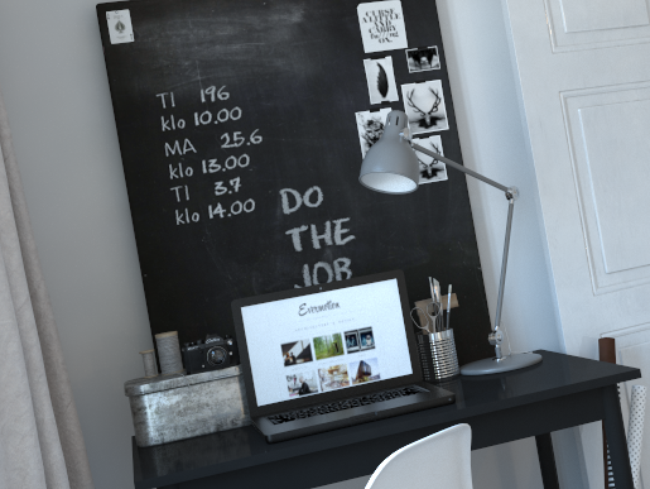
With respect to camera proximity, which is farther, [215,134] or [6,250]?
[215,134]

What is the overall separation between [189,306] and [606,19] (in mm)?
1476

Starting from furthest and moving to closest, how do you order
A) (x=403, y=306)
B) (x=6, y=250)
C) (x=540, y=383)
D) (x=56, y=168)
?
(x=56, y=168) → (x=403, y=306) → (x=540, y=383) → (x=6, y=250)

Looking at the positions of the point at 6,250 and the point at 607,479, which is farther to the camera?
the point at 607,479

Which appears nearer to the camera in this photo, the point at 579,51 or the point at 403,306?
the point at 403,306

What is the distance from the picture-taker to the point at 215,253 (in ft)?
10.3

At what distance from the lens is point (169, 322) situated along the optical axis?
310 centimetres

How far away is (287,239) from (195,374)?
0.54m

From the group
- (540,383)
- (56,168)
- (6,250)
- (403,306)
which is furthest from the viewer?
(56,168)

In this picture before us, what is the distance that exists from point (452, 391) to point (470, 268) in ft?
1.90

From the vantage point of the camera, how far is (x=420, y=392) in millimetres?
2715

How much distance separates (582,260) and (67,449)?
149 cm

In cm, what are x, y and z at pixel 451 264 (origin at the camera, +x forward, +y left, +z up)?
(324, -37, -6)

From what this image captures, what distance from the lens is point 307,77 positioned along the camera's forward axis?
10.4 feet

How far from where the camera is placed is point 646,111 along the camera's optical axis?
3.30m

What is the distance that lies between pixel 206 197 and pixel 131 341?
44 cm

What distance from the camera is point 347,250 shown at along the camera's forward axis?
3188 millimetres

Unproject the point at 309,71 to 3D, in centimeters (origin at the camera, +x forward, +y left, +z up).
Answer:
(318, 4, 49)

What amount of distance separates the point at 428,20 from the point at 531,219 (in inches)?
26.4

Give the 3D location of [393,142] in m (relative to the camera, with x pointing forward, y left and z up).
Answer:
(2.75, -0.17, 0.25)

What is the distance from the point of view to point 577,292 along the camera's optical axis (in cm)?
319

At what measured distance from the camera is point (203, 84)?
313cm

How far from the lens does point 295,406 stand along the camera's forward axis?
2.82 meters
